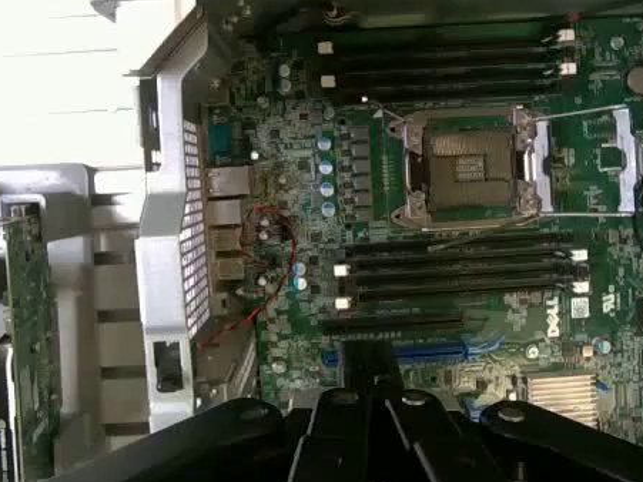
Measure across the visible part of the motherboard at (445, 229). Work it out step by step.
True size ~ 23.8 cm
Opposite edges: (441, 28), (450, 395)
Size in the image = sqrt((450 - 441)**2 + (395 - 28)**2) = 367 px
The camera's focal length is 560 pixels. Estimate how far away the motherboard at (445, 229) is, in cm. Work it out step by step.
Depth = focal length * true size / size in the image = 560 * 23.8 / 367 = 36.3 cm
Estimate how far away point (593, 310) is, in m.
0.366
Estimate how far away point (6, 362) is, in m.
0.299
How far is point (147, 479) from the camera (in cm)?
8.3
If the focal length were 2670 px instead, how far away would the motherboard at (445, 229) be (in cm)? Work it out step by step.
Depth = focal length * true size / size in the image = 2670 * 23.8 / 367 = 173.1 cm
